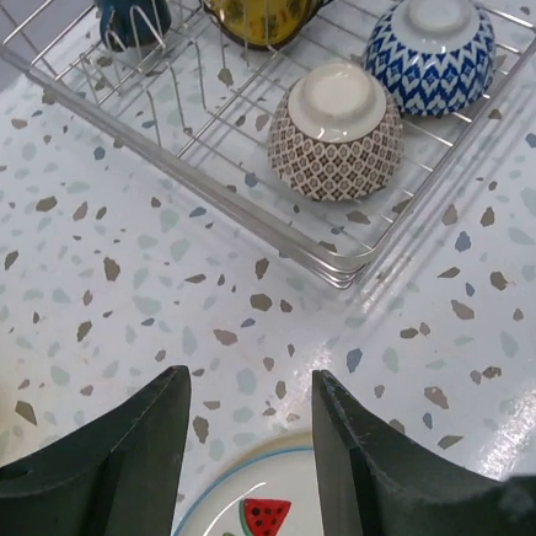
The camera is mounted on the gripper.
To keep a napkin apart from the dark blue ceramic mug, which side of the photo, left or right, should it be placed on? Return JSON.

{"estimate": "right"}

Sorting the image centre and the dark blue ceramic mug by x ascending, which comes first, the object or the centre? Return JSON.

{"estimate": "the object"}

